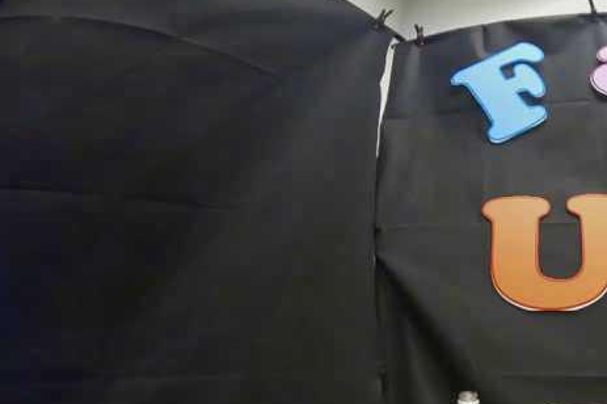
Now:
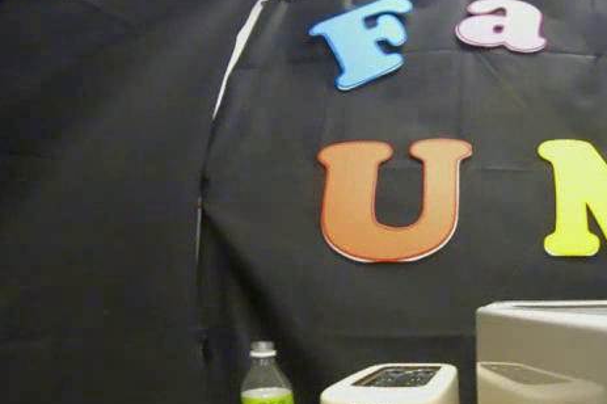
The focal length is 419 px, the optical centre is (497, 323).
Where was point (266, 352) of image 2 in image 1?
[471, 401]
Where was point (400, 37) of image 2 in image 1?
[539, 88]
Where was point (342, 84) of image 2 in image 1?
[494, 137]
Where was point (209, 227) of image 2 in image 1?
[384, 274]
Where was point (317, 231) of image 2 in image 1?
[488, 282]
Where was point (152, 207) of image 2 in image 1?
[328, 256]
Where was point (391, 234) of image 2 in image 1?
[555, 285]
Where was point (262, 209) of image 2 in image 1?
[433, 257]
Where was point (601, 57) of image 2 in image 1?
out of view
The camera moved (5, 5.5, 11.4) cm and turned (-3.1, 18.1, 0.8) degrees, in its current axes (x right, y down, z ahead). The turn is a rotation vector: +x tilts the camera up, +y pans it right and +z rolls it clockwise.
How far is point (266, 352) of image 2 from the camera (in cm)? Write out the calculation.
In image 1: (471, 401)
Lens distortion: too large to triangulate
Depth ≈ 42.3 cm
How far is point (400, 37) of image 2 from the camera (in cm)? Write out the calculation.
In image 1: (539, 88)
Lens distortion: too large to triangulate
Depth ≈ 81.1 cm
